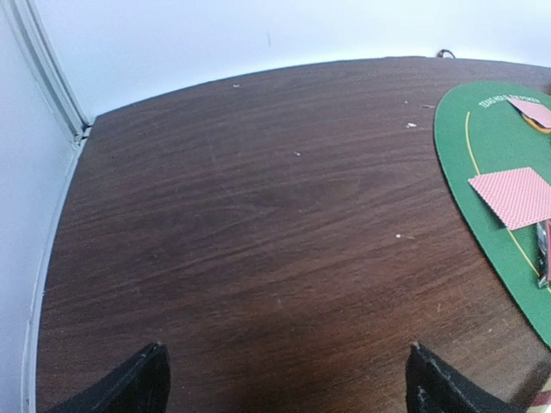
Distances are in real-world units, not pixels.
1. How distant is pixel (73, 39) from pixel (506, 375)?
I'd say 55.1 centimeters.
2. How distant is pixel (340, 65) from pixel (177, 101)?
I'd say 22.3 centimeters.
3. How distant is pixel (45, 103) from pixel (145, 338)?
I'd say 32.6 centimeters.
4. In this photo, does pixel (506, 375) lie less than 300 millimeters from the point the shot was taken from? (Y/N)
Y
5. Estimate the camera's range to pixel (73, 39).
Its depth is about 26.7 centimeters.
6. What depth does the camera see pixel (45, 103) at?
Its depth is about 26.3 centimeters.
